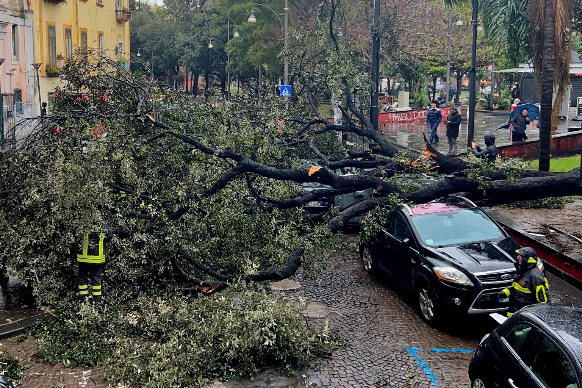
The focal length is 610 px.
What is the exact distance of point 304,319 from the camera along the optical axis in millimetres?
8070

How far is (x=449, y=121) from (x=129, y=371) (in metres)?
17.3

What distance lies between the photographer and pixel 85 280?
8.56 m

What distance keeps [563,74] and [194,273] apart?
10439 millimetres

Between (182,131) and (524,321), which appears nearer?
(524,321)

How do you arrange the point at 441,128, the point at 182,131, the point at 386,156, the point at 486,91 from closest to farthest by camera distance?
1. the point at 182,131
2. the point at 386,156
3. the point at 441,128
4. the point at 486,91

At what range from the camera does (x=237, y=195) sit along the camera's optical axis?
32.4 ft

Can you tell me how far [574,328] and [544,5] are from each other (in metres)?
11.1

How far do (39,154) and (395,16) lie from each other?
33.0 ft

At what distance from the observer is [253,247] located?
31.1 ft

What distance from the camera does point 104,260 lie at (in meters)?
8.56

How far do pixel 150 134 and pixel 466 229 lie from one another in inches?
211

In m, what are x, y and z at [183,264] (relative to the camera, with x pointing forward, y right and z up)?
(9.08, -1.61, -1.06)

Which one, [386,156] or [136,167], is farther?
[386,156]

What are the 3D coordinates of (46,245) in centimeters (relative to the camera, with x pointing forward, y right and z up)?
(867, -349, -74)

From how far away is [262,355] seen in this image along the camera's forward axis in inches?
287

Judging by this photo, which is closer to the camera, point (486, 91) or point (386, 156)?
point (386, 156)

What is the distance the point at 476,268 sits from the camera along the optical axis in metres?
8.49

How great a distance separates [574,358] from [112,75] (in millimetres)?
8853

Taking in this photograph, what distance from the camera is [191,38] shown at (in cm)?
6444

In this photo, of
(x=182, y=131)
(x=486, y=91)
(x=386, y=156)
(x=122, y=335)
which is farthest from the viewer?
(x=486, y=91)

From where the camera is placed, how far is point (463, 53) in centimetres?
4341

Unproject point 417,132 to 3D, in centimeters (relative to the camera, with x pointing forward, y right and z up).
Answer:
(3347, 700, 340)
